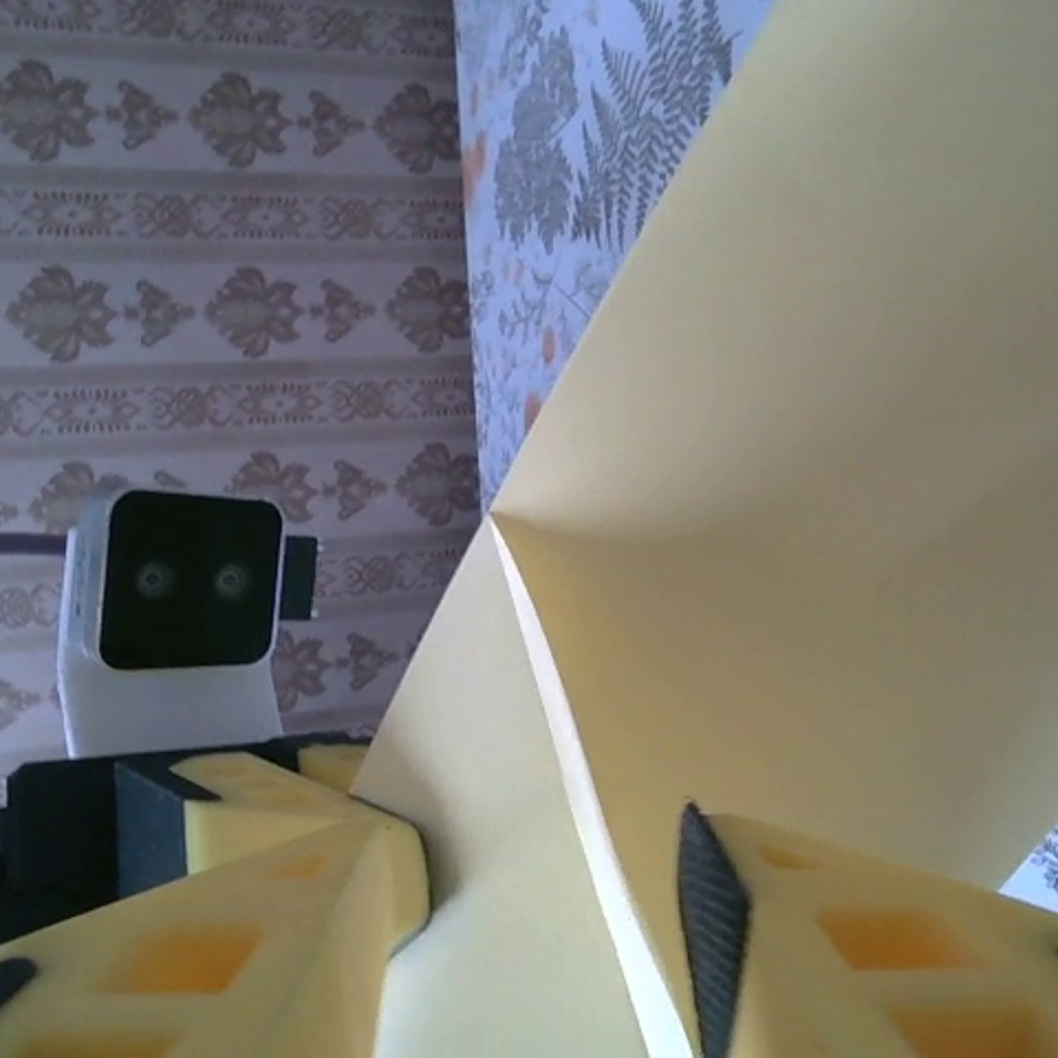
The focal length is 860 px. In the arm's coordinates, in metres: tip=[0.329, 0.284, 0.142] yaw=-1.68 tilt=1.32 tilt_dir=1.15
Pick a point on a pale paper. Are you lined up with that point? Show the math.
Pale paper: pixel (865, 501)
Going straight down, the gripper lands: right of the image
Gap right in the image: about -0.036 m
Gap up in the image: about 0.032 m
Image right, in the arm's axes = (cos(yaw), sin(yaw)) = (cos(-1.68), sin(-1.68)) = (-0.109, -0.994)
Image up, in the arm's axes = (-sin(yaw), cos(yaw)) = (0.994, -0.109)
Move = gap right * image right + gap up * image up = -0.036 * (-0.109, -0.994) + 0.032 * (0.994, -0.109) = (0.036, 0.032) m
Target = tip + move = (0.329, 0.284) + (0.036, 0.032) = (0.365, 0.316) m
Length of the move = sqrt(0.036^2 + 0.032^2) = 0.048 m
Lined up (within 0.02 m)? 0.048 >= 0.02, so no
